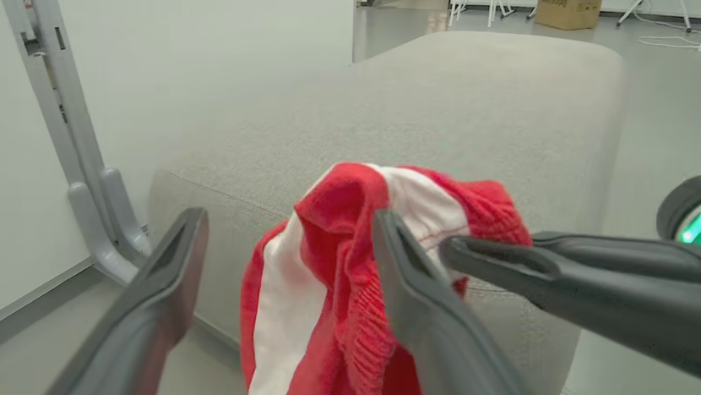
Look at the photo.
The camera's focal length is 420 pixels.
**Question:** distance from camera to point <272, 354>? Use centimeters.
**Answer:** 16.0 centimeters

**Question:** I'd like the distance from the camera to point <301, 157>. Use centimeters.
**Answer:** 51.7 centimeters

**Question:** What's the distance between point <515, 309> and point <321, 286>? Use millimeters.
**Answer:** 270 millimeters

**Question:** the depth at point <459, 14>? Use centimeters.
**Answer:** 360.5 centimeters

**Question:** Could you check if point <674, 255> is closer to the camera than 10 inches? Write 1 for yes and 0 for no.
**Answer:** 1

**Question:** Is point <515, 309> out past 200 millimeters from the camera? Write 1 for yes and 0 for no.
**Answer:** 1

